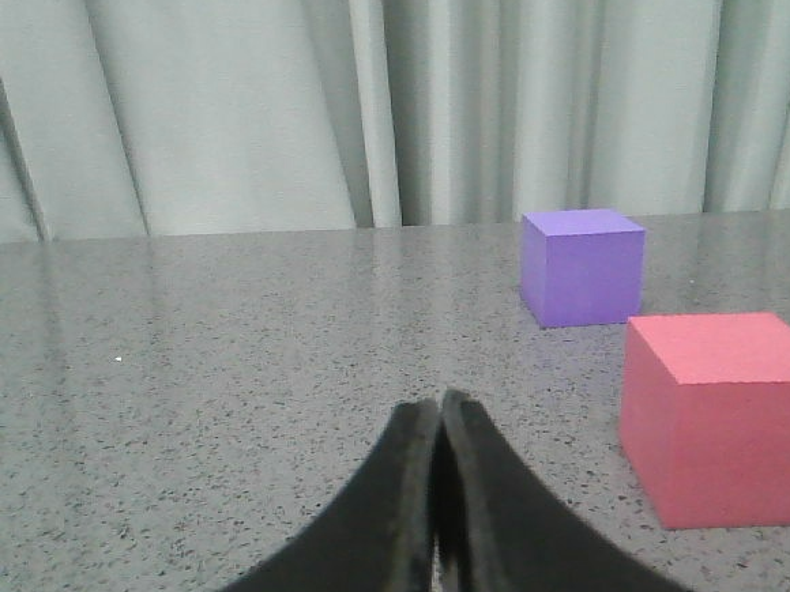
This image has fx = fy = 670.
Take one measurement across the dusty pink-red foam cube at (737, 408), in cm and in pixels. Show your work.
Real size ≈ 8.1 cm
Edges: (735, 314), (741, 526)
Size in pixels = sqrt((741 - 735)^2 + (526 - 314)^2) = 212 px
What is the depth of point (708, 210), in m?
0.70
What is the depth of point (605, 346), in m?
0.39
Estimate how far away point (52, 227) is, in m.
0.63
